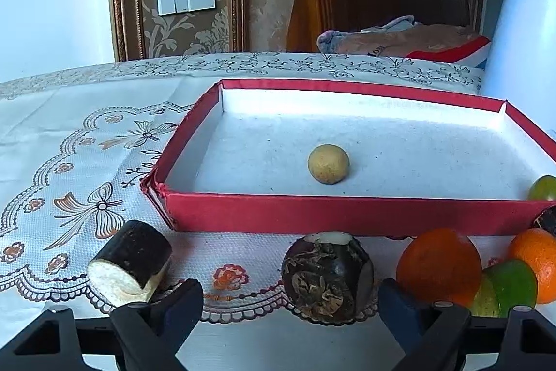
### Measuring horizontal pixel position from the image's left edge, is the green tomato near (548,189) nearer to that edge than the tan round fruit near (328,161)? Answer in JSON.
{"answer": "no"}

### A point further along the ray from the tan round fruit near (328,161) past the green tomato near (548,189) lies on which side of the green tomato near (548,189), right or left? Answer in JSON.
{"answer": "right"}

